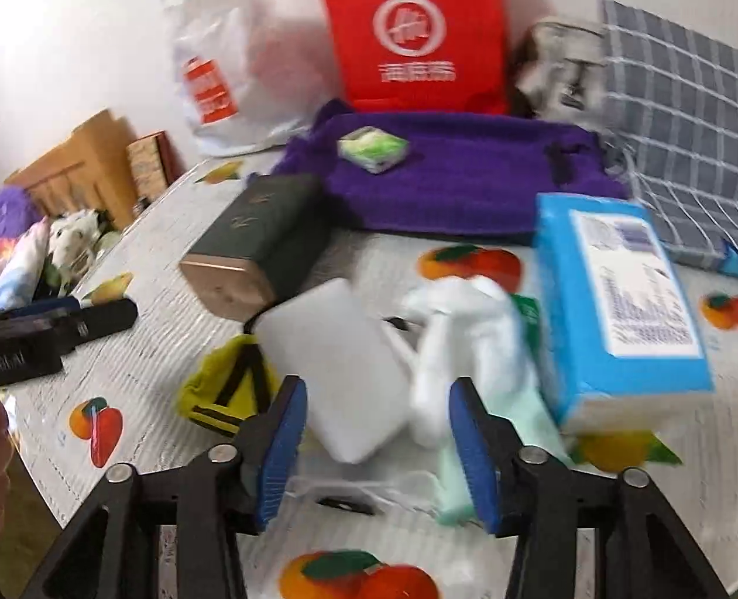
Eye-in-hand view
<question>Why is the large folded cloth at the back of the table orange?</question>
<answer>The large cloth at the back is purple, not orange.</answer>
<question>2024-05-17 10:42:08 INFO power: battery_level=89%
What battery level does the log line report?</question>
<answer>The log line reports a battery level of 89%.</answer>
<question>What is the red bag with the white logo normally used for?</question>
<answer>It is normally used for carrying things such as shopping or takeaway food.</answer>
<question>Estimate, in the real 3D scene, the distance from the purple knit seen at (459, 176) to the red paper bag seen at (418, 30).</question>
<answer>205 millimetres</answer>
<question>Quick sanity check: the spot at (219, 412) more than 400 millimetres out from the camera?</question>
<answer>no</answer>
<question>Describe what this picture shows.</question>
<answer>A black gripper with two jaws reaches over a cluttered table with a fruit-patterned cover, holding boxes, bags, fabric and other small items.</answer>
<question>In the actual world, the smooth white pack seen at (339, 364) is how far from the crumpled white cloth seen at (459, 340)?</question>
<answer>64 millimetres</answer>
